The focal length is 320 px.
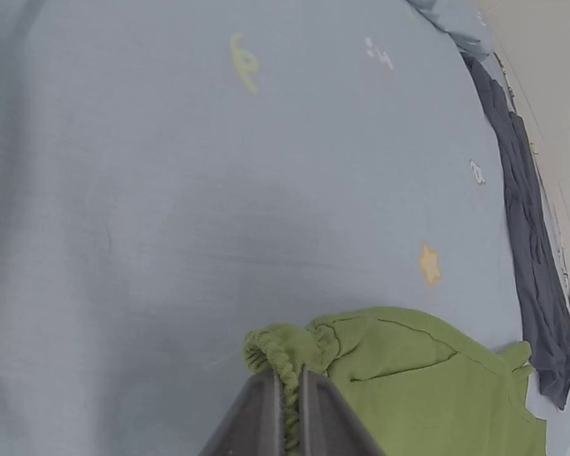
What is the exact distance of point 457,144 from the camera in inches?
15.56

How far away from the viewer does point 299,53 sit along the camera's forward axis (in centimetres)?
24.2

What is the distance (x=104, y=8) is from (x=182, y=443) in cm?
23.4

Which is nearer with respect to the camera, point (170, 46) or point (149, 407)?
point (149, 407)

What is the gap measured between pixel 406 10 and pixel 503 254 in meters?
0.43

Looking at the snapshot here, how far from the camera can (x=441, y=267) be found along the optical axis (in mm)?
285

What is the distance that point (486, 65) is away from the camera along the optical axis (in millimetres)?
691

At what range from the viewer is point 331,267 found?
20.2cm

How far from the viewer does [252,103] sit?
0.20 meters

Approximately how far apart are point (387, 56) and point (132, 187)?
0.34 m

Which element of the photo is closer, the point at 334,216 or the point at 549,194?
the point at 334,216

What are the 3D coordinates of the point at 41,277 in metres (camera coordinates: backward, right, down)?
(-0.109, -0.097, 0.021)

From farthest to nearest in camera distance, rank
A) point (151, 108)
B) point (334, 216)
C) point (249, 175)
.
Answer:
point (334, 216)
point (249, 175)
point (151, 108)

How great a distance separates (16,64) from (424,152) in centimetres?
35.1

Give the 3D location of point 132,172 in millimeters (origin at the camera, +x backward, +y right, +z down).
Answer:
(-143, -73, -26)

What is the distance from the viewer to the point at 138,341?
0.13 m

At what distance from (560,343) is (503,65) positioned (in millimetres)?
887

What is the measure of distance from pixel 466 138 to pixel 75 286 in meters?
0.50

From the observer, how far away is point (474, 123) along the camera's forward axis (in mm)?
474

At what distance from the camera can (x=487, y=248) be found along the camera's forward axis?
365 mm

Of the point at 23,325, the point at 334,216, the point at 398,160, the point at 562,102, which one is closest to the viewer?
the point at 23,325

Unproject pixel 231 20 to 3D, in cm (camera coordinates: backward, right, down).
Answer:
(-20.7, -4.0, -15.2)

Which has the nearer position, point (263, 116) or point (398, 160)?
point (263, 116)
